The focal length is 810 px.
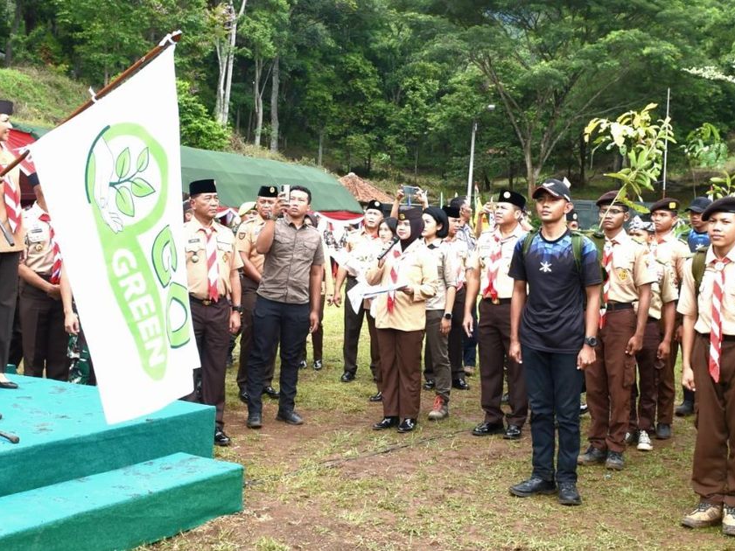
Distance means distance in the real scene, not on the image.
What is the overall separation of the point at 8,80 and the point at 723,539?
3169 cm

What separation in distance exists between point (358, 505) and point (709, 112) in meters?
34.1

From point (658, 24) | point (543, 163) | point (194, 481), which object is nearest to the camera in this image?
point (194, 481)

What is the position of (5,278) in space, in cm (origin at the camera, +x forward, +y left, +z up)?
(554, 238, -2)

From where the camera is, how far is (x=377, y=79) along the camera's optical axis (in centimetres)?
5093

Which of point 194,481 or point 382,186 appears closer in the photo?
point 194,481

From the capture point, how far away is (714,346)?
481 cm

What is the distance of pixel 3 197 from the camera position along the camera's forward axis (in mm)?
5394

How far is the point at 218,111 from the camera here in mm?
38289

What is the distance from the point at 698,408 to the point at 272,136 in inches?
1775

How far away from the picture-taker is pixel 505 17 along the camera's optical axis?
33.9 metres

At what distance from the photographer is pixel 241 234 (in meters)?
8.46

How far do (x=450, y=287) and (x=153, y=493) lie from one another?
13.3 feet

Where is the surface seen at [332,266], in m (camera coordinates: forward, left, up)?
(16.08, 0.69, 0.18)

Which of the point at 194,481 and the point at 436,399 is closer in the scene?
the point at 194,481

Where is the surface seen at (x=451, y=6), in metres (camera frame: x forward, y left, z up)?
(32.90, -3.45, 10.97)

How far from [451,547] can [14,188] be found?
358 cm

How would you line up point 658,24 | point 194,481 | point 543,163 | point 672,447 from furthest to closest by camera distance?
point 543,163 > point 658,24 > point 672,447 > point 194,481

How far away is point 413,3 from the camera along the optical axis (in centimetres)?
3339

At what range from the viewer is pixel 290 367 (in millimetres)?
7256

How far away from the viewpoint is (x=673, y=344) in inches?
300

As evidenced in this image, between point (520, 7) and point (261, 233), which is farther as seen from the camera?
point (520, 7)

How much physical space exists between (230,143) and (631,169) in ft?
114
